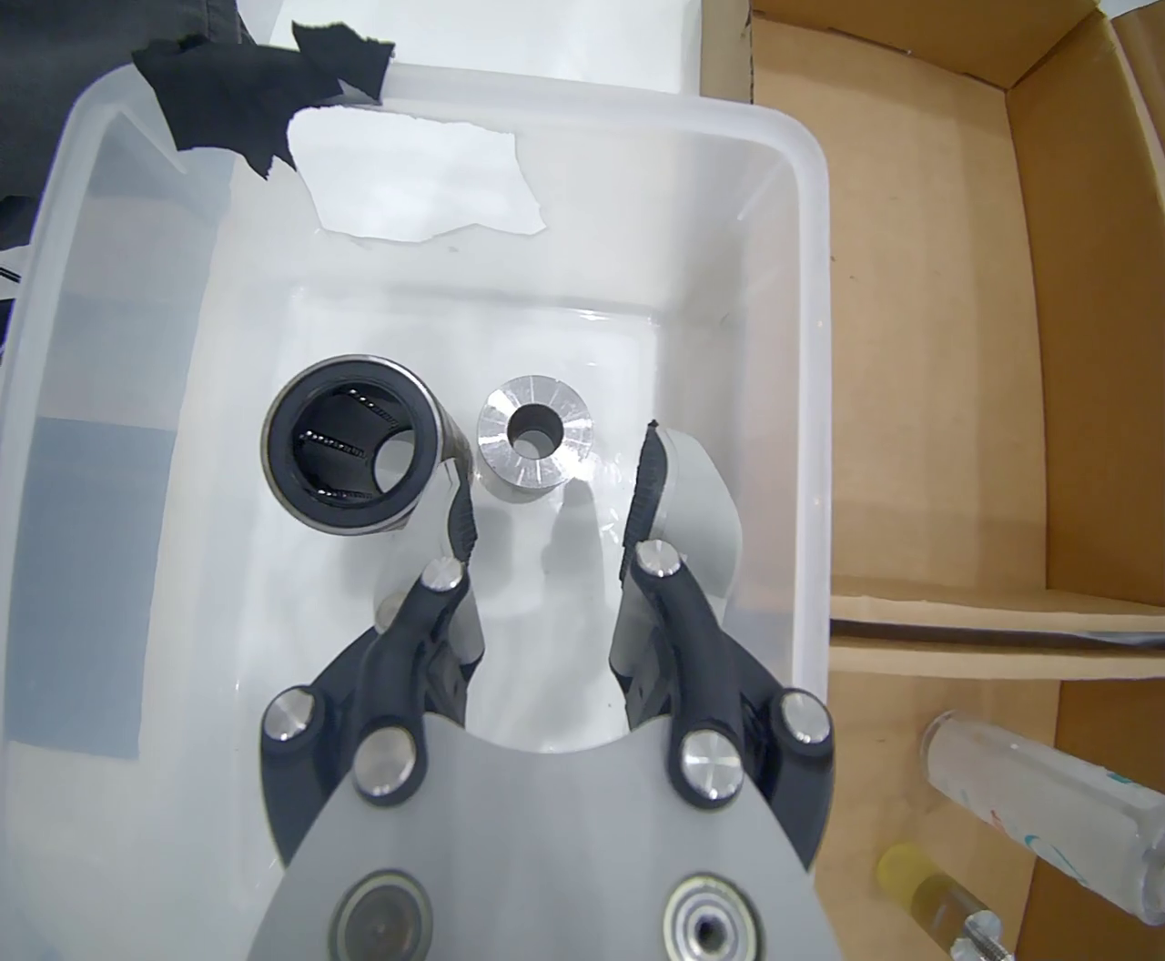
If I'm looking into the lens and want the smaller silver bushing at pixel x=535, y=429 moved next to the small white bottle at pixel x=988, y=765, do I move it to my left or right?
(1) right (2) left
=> 2
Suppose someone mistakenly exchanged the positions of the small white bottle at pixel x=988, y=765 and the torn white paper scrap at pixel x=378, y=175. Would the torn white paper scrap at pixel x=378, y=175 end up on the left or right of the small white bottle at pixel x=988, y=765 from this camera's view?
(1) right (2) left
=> 1
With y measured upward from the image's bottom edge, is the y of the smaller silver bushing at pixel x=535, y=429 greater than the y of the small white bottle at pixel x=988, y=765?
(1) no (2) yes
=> 2
